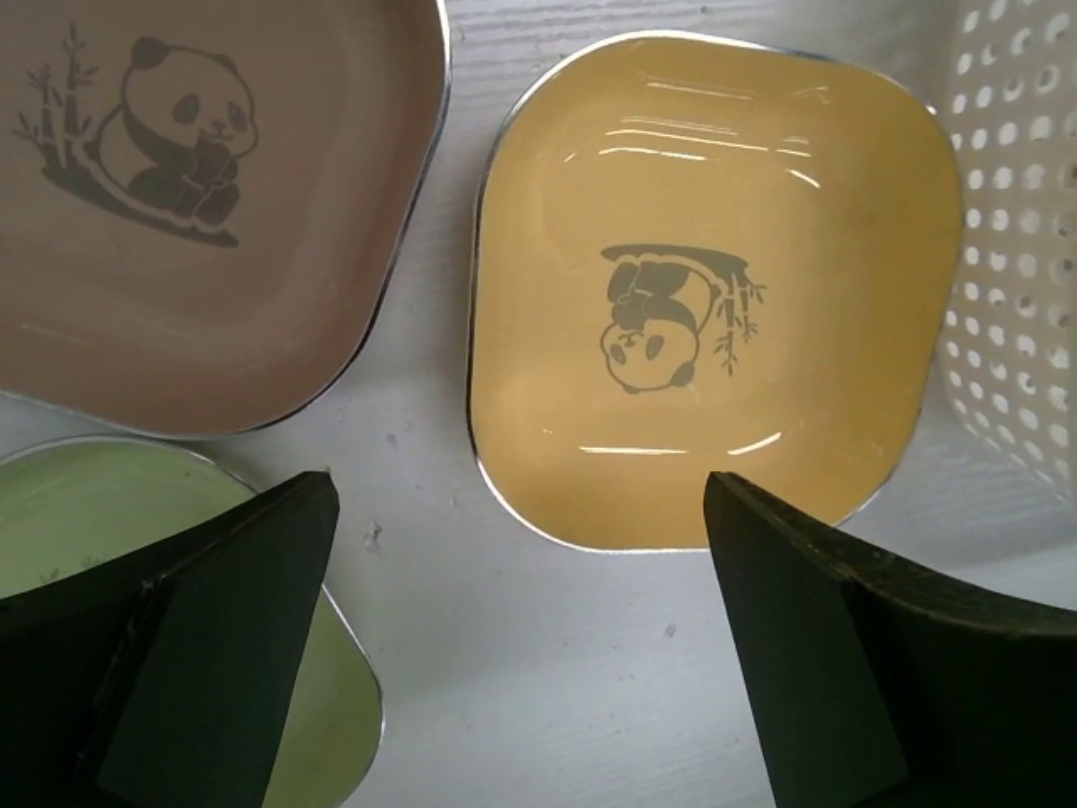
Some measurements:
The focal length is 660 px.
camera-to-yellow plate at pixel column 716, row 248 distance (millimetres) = 213
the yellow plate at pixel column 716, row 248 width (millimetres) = 146
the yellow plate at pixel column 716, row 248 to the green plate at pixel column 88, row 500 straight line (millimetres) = 212
